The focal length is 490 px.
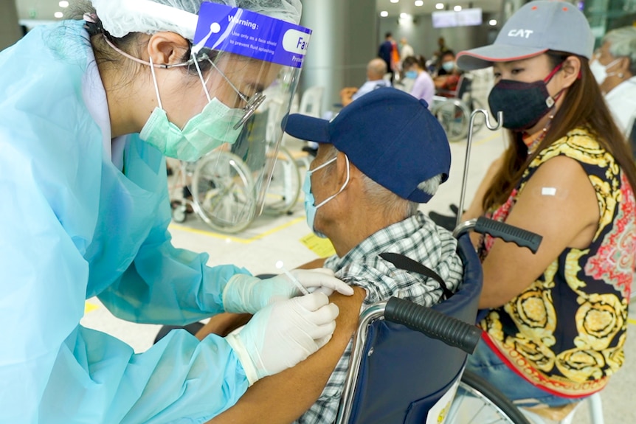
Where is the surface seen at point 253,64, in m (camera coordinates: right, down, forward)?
(-0.11, -0.26, 0.86)

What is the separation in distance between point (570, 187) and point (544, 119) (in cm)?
36

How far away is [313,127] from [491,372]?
83 centimetres

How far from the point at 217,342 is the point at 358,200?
0.43m

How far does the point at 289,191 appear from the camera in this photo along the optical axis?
13.4ft

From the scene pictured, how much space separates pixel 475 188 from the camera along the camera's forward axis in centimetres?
485

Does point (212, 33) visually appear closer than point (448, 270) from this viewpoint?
Yes

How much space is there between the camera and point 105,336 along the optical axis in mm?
781

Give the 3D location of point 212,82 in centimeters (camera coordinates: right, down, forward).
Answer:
(-18, -23, 85)

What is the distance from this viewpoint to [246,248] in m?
3.40

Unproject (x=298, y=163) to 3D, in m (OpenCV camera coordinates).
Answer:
(-0.18, -0.45, 4.51)

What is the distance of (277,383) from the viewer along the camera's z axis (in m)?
0.81

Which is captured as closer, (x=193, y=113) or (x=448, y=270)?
(x=193, y=113)

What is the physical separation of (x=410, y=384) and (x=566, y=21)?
1.14 metres

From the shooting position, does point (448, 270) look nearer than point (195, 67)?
No

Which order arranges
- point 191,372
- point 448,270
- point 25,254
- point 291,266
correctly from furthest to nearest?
point 291,266
point 448,270
point 191,372
point 25,254

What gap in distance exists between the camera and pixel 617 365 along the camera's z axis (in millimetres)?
1267

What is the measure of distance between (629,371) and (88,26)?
2360 millimetres

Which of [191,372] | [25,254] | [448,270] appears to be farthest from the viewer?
[448,270]

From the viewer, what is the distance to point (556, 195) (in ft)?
3.91

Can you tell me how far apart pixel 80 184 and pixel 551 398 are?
1247 millimetres

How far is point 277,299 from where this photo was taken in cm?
106

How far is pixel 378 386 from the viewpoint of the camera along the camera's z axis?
0.81 metres
